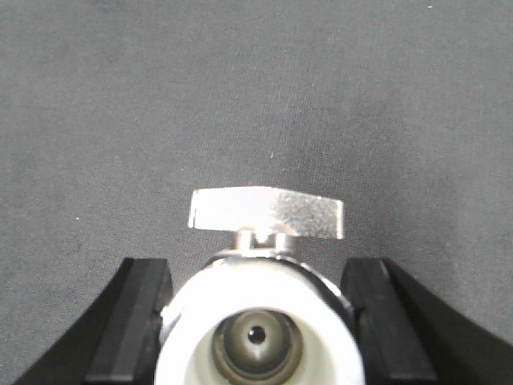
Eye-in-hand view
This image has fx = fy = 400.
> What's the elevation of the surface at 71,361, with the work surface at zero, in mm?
Its height is 247 mm.
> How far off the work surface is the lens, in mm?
It's 327 mm up.
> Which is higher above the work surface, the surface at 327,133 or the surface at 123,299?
It's the surface at 123,299.
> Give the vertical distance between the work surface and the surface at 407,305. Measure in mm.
Its height is 226 mm.
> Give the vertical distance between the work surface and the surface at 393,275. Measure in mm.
It's 218 mm up.
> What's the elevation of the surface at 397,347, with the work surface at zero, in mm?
Its height is 236 mm.
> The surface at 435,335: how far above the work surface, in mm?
It's 239 mm up.
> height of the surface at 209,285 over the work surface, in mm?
Its height is 230 mm.
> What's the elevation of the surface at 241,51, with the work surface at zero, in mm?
Its height is 0 mm.
